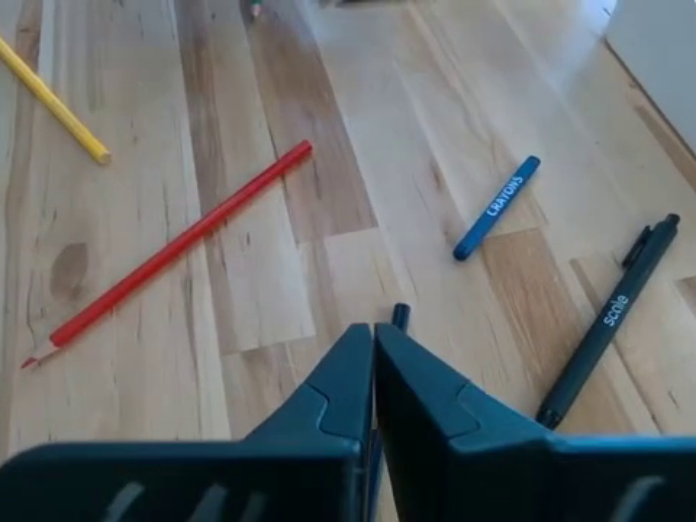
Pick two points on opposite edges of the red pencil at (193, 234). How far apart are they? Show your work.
Real size ≈ 17.3 cm
Edges: (23, 367), (309, 145)
Size in pixels = √((309 − 23)² + (367 − 145)²) = 362 px
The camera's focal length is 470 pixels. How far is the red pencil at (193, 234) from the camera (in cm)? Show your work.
Distance from the camera = focal length × real size / size in pixels = 470 × 17.3 / 362 = 22.5 cm
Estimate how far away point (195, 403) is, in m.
0.196
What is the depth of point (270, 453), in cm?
3.5
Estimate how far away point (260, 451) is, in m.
0.035
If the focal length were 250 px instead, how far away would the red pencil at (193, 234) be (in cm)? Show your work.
Distance from the camera = focal length × real size / size in pixels = 250 × 17.3 / 362 = 11.9 cm
